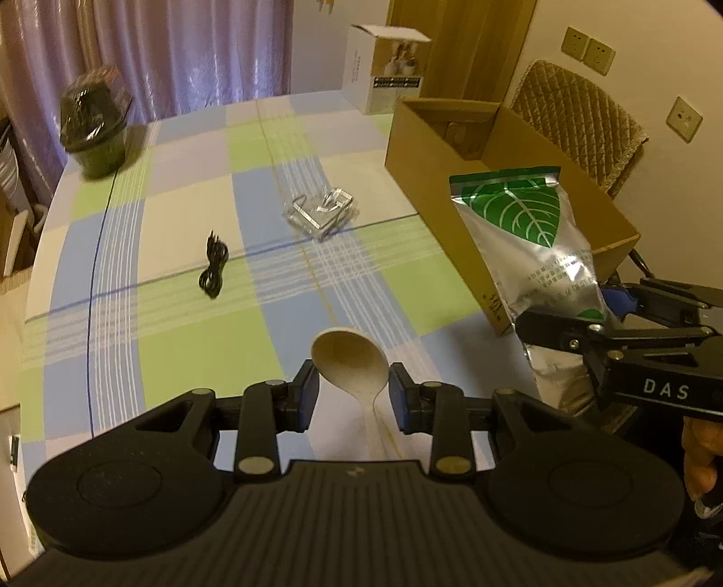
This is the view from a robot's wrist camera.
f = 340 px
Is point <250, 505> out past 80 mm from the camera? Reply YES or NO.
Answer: NO
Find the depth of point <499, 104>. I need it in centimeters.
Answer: Maybe 48.5 cm.
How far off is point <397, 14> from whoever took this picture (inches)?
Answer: About 23.3 in.
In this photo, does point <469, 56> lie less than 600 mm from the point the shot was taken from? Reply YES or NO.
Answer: NO
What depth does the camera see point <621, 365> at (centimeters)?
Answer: Close to 9.7 cm.
